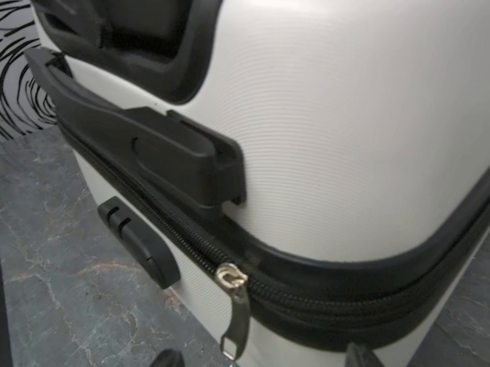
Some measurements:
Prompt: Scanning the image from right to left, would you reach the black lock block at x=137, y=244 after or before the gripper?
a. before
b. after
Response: b. after

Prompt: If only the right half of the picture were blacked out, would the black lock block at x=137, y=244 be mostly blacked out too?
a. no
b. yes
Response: a. no

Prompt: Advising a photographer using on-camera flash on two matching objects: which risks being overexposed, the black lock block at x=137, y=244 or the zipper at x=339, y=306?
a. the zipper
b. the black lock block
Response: a. the zipper

